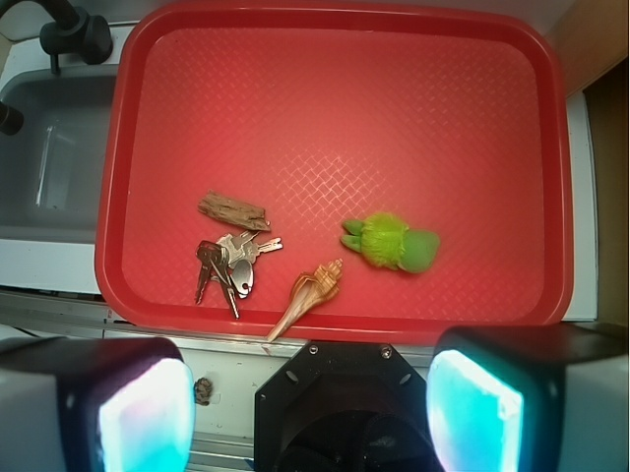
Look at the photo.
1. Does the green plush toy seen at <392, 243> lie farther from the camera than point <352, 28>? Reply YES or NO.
NO
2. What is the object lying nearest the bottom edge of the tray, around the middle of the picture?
A spiral seashell
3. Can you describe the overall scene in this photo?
A red tray with a few small items scattered on it sits on a surface next to a grey sink with a dark faucet. The items include keys, a shell, a brown piece that looks like wood or bark, and a green fuzzy toy. Parts of a gripper with glowing, bluish-white pads show along the bottom edge.
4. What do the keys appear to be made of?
The keys appear to be made of metal.
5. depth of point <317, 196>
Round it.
11in
